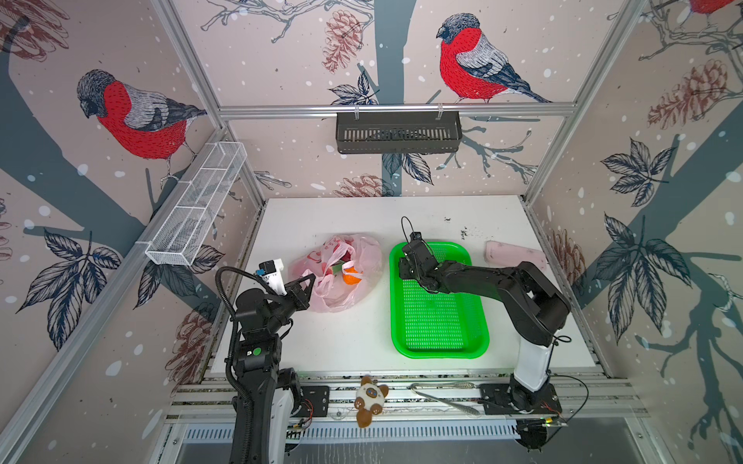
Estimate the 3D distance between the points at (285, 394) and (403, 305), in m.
0.43
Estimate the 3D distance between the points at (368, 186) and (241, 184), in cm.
53.0
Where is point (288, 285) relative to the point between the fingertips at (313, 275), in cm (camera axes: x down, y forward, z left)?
0.9, -7.3, 4.5
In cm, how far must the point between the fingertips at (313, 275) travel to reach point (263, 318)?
19.4
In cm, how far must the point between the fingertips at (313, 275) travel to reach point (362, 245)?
19.9
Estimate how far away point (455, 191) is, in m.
1.29
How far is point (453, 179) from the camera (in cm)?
123.5
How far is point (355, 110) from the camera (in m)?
0.94
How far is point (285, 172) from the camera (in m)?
1.22
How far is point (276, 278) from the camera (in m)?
0.68
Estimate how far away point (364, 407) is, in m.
0.72
